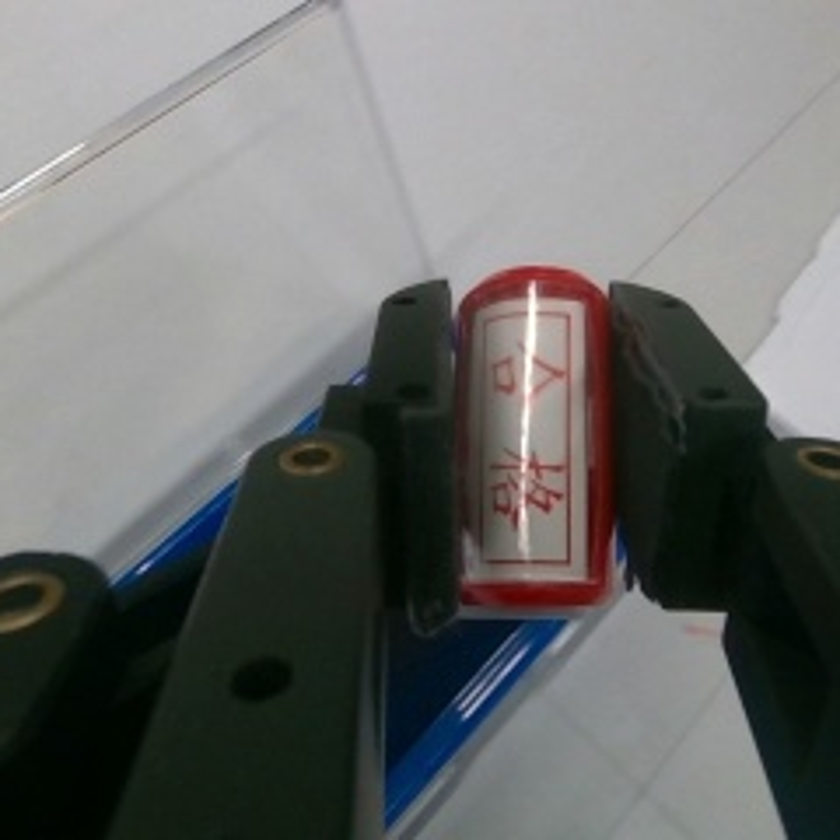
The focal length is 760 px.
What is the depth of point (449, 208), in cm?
24.4
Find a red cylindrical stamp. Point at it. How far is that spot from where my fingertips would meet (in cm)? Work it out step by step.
Where the fingertips would meet: at (509, 387), depth ≈ 10.8 cm
Red cylindrical stamp: at (533, 313), depth ≈ 10.7 cm
Forward = object depth - fingertip depth = 10.7 - 10.8 = -0.1 cm
Right of the fingertips ≈ 0.3 cm
Down from the fingertips ≈ -1.0 cm
Straight-line distance = √(forward² + right² + down²) = √((-0.1)² + 0.3² + (-1.0)²) = 1.0 cm
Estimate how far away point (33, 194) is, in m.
0.234
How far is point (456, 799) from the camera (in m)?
0.176
